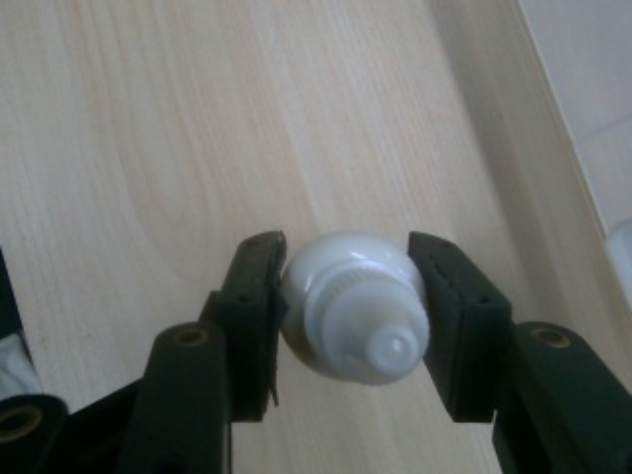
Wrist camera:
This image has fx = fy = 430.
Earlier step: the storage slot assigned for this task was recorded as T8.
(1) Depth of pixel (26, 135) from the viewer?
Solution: ~5.9 in.
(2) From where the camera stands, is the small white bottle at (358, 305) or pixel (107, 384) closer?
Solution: The small white bottle at (358, 305).
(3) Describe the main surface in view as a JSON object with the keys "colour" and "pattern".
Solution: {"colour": "light beige", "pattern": "wood grain"}
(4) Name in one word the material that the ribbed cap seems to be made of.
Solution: Plastic
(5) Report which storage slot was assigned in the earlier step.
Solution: Slot T8
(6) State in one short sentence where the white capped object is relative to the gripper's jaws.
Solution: The white capped object is between the gripper's two dark jaws.
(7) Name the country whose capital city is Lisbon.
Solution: Portugal
